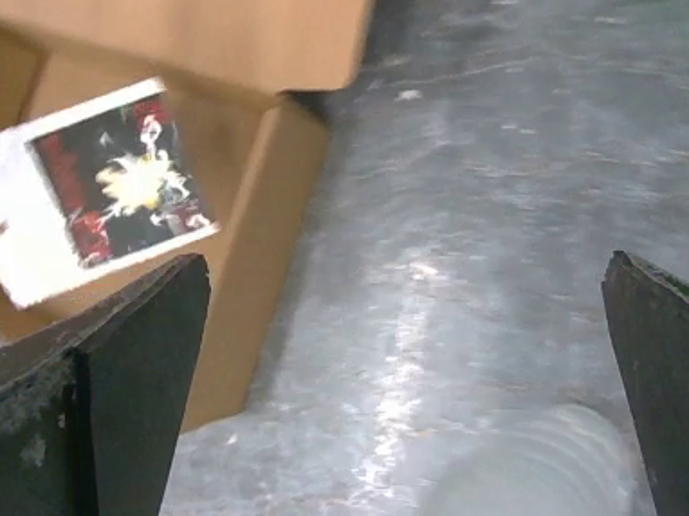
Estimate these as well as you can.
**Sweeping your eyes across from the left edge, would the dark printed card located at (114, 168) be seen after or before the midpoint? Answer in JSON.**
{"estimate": "before"}

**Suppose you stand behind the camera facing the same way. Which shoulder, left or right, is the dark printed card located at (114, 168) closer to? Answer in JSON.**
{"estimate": "left"}

